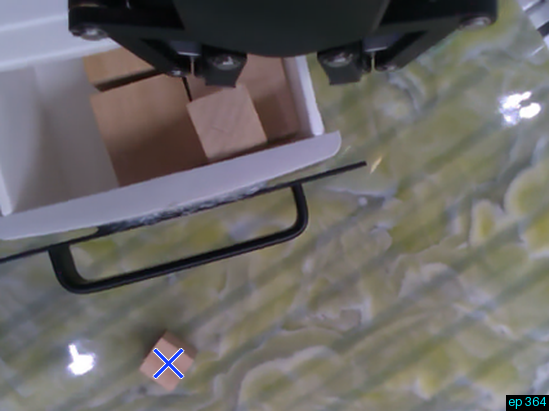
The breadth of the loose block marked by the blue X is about three centimetres.
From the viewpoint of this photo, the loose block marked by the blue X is forty-four centimetres away.
